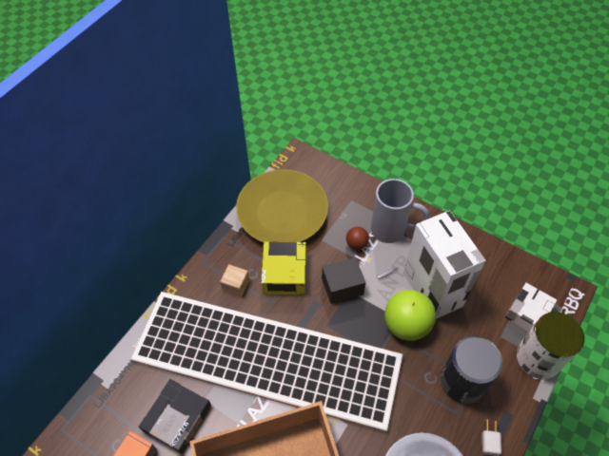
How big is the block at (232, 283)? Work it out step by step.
Real size ≈ 4.3 cm
Endpoints: (229, 291), (240, 269)
Apparent size = √((240 - 229)² + (291 - 269)²) = 25 px
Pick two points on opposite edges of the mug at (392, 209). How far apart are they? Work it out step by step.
Real size ≈ 9.6 cm
Endpoints: (371, 225), (413, 195)
Apparent size = √((413 - 371)² + (225 - 195)²) = 52 px
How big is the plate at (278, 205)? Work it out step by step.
Real size ≈ 17.5 cm
Endpoints: (236, 205), (327, 205)
Apparent size = 327 - 236 = 91 px
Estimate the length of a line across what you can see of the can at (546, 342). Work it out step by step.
Real size ≈ 7.4 cm
Endpoints: (532, 328), (567, 363)
Apparent size = √((567 - 532)² + (363 - 328)²) = 49 px
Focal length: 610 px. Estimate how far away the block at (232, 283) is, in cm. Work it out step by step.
Depth = focal length · real size / apparent size = 610 · 4.3 / 25 = 104.9 cm
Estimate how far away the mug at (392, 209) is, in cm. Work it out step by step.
Depth = focal length · real size / apparent size = 610 · 9.6 / 52 = 112.6 cm
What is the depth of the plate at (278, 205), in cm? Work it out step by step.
Depth = focal length · real size / apparent size = 610 · 17.5 / 91 = 117.3 cm
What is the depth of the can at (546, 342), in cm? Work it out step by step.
Depth = focal length · real size / apparent size = 610 · 7.4 / 49 = 92.1 cm
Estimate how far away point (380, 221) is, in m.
1.10
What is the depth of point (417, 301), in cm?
100.0
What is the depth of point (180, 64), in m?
1.08
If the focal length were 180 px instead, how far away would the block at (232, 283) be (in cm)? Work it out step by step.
Depth = focal length · real size / apparent size = 180 · 4.3 / 25 = 31.0 cm
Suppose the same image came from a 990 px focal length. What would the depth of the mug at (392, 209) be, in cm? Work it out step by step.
Depth = focal length · real size / apparent size = 990 · 9.6 / 52 = 182.8 cm
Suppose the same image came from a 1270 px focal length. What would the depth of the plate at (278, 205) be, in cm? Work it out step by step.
Depth = focal length · real size / apparent size = 1270 · 17.5 / 91 = 244.2 cm
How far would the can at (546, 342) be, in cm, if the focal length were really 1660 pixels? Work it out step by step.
Depth = focal length · real size / apparent size = 1660 · 7.4 / 49 = 250.7 cm
